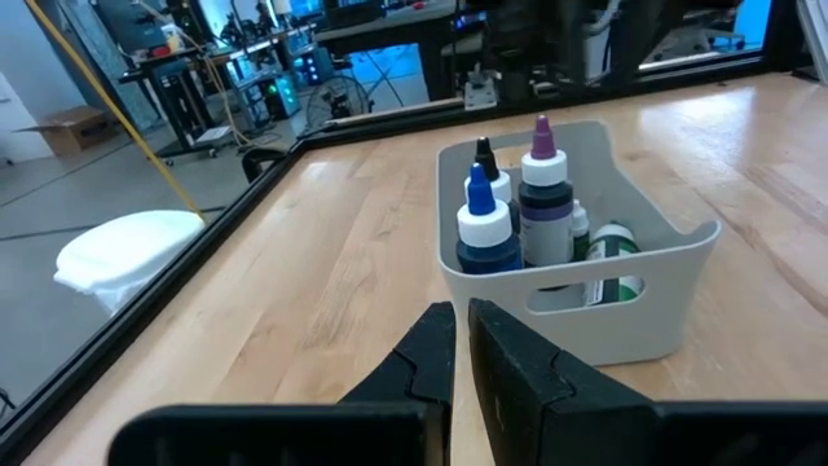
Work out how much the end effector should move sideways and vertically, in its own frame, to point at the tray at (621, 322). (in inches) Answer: right: 3.8 in; down: 2.4 in
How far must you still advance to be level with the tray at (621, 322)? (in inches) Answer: approximately 3.6 in
